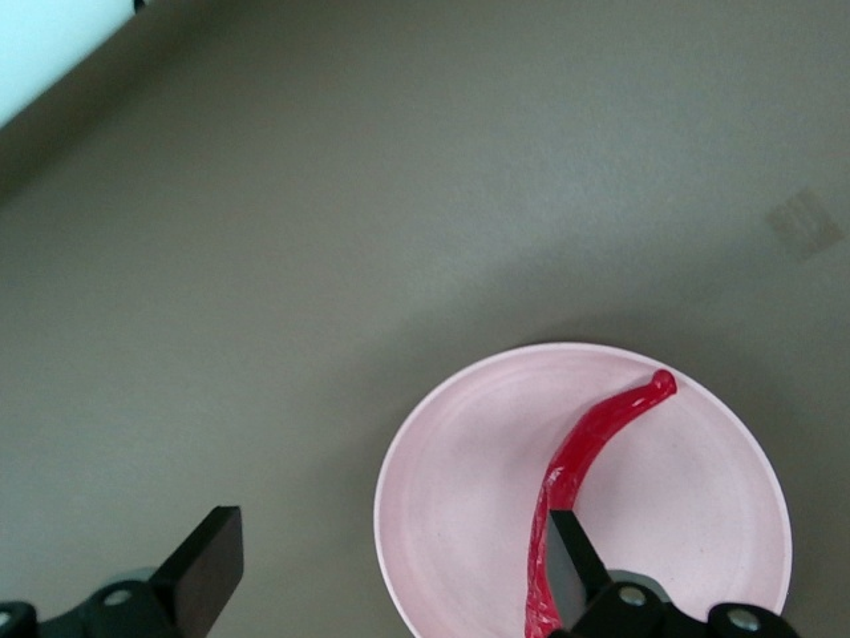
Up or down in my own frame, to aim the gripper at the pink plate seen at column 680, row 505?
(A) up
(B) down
(B) down
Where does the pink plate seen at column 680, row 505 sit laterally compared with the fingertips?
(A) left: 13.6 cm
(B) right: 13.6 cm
(B) right: 13.6 cm
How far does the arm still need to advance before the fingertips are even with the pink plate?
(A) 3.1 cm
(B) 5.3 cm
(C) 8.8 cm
(C) 8.8 cm
